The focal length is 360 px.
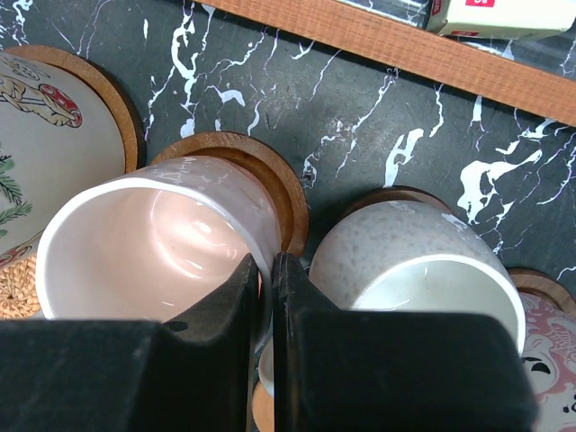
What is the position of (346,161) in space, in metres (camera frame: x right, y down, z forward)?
(0.036, -0.036, 0.218)

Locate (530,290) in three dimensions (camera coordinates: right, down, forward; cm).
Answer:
(15.7, 4.6, 22.7)

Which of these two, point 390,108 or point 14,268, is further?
point 14,268

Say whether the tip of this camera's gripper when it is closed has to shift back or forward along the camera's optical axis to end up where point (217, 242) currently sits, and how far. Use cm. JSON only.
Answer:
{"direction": "forward", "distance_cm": 6.1}

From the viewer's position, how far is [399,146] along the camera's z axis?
0.21m

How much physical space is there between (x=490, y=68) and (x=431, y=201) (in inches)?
3.04

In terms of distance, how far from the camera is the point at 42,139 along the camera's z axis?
14.1 centimetres

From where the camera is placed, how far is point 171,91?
21.1 centimetres

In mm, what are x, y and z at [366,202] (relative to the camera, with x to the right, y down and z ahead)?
(48, -11, 217)

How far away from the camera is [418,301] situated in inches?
8.71

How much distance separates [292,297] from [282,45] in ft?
0.54

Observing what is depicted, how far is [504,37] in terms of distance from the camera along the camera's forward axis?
178mm

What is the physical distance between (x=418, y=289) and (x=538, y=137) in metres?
0.12

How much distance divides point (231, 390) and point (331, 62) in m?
0.19

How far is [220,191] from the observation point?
12.8cm

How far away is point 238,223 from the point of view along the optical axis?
4.70 inches

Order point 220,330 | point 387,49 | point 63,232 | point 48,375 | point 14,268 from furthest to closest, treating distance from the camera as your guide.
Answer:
point 14,268 → point 387,49 → point 63,232 → point 220,330 → point 48,375

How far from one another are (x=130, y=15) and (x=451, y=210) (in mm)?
225

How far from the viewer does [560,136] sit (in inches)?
8.25

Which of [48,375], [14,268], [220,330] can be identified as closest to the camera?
[48,375]

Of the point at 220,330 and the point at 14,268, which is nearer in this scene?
the point at 220,330

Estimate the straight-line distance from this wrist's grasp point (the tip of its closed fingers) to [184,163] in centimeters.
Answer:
5.3

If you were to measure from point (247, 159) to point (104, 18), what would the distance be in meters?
0.12

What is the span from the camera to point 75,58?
0.20m

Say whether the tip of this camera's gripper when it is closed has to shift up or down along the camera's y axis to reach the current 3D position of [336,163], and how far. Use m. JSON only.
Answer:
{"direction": "up", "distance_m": 0.051}

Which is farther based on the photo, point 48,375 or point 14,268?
point 14,268

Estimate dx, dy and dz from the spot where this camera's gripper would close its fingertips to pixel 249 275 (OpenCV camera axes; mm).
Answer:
(-4, 1, -39)
